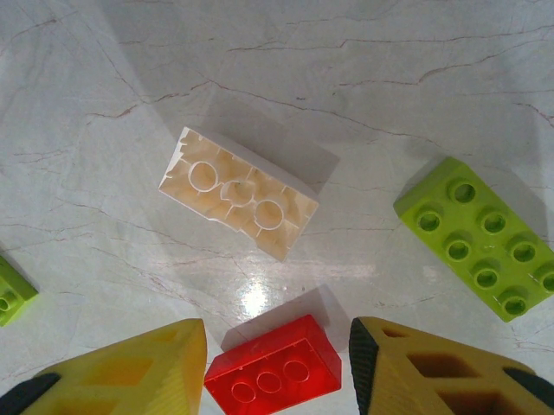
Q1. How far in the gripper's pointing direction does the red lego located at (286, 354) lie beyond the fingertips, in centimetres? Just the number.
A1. 4.5

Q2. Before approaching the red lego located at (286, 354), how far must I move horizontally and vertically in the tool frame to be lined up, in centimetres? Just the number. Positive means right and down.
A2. (0.4, 6.0)

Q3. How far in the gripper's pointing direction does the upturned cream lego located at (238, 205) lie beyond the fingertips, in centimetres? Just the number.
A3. 6.7

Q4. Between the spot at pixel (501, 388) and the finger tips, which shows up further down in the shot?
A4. the spot at pixel (501, 388)

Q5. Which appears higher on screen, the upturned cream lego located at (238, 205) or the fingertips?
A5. the upturned cream lego located at (238, 205)

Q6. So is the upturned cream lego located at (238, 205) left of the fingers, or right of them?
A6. left

